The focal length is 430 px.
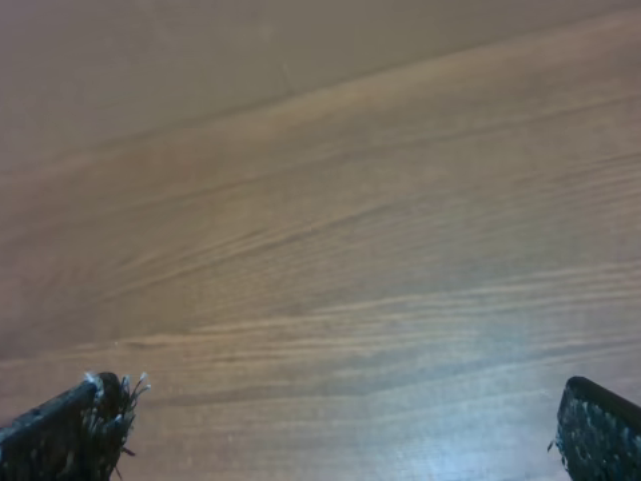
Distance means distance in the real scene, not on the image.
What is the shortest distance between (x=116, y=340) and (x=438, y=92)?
20.01 inches

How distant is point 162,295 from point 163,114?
0.335 m

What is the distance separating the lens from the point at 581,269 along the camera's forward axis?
380 millimetres

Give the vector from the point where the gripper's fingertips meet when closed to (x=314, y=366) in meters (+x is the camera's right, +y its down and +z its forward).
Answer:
(-0.011, 0.086, 0.322)

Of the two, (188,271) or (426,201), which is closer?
(426,201)

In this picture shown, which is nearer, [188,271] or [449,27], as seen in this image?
[188,271]

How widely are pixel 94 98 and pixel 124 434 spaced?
0.723m

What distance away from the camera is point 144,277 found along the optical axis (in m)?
0.558

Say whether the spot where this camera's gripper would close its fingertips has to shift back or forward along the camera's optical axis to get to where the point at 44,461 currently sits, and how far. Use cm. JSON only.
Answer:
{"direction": "back", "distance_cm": 2.4}

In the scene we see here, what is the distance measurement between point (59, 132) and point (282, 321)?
56.3 centimetres

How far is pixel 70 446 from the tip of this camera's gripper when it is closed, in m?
0.052

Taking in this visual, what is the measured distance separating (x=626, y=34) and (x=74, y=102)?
0.800 metres

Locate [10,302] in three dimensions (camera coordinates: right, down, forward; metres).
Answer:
(-0.422, 0.085, 0.617)

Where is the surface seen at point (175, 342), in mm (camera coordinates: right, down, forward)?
(-158, 112, 486)

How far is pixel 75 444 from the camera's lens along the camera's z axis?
0.257 ft

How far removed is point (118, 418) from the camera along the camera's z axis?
9.2 cm

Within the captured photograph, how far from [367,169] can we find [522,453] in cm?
34.6

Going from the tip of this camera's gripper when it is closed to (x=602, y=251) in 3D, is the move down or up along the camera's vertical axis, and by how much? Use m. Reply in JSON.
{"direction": "up", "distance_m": 0.024}

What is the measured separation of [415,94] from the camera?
58.7 centimetres

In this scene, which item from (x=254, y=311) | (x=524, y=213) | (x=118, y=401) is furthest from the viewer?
(x=254, y=311)

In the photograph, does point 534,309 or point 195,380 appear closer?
point 534,309

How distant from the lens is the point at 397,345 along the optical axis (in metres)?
0.400

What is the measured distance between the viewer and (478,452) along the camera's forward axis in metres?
0.330

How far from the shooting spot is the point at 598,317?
1.156 ft

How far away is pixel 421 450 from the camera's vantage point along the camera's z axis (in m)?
0.345

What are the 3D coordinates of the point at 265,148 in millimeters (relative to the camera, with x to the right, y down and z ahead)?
(-77, -130, 624)

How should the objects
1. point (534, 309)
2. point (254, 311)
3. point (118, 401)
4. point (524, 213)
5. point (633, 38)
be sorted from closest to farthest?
point (118, 401), point (534, 309), point (524, 213), point (254, 311), point (633, 38)
